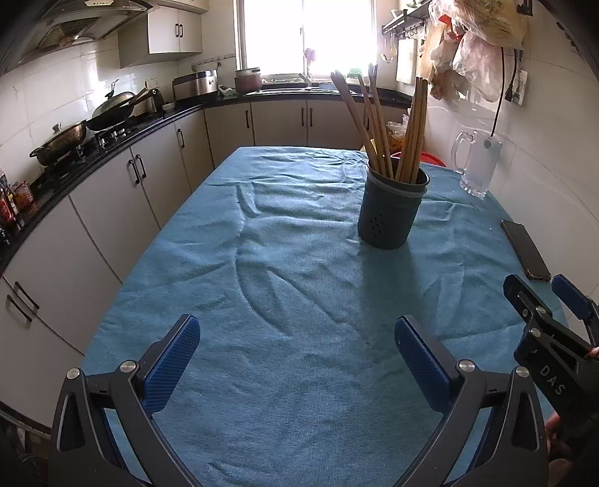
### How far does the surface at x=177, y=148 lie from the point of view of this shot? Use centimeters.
It's 113.6 cm away.

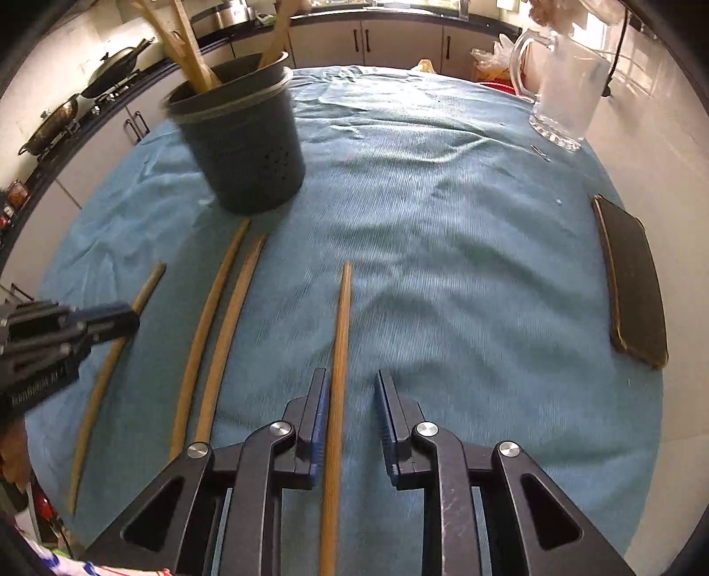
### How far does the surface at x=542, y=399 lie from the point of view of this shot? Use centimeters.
It's 11.5 cm away.

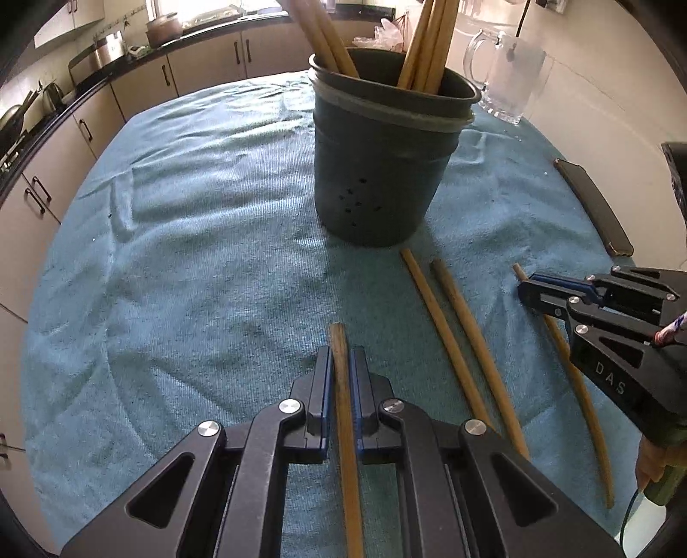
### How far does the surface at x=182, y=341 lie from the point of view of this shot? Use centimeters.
It's 12.7 cm away.

